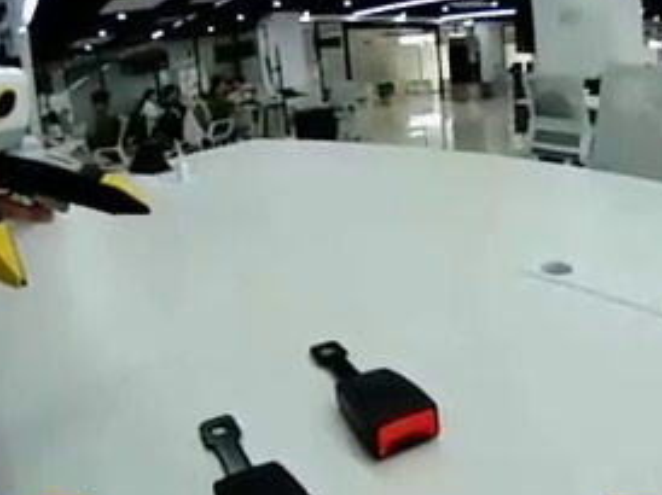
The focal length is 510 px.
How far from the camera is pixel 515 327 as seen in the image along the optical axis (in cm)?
44.6

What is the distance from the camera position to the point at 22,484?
11.42 inches

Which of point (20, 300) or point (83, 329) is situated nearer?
point (83, 329)

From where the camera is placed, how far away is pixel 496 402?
1.137ft

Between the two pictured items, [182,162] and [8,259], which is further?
[182,162]

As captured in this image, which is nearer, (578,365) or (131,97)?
(578,365)

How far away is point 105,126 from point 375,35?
10.786ft

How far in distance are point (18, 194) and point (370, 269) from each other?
1.323 ft

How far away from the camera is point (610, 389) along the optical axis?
33.7 centimetres

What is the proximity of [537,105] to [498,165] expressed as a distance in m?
2.039

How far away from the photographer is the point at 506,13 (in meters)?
5.286

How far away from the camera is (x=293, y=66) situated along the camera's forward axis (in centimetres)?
590.1

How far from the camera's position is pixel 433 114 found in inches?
211.53

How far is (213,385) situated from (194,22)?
6.190m

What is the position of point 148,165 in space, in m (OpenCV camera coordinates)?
(-0.600, -0.278, 1.603)

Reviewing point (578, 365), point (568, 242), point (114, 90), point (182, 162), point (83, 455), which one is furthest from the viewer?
point (114, 90)

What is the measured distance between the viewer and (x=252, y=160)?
151.5 centimetres

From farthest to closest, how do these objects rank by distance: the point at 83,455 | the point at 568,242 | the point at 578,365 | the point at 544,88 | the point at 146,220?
the point at 544,88
the point at 146,220
the point at 568,242
the point at 578,365
the point at 83,455

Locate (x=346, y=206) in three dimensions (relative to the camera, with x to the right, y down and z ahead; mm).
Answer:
(28, -73, 905)

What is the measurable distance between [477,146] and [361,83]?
195.2cm

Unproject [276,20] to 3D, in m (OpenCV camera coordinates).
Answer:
(-0.651, -2.777, 5.781)

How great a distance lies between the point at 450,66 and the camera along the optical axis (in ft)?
18.212

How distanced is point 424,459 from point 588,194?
0.738 m
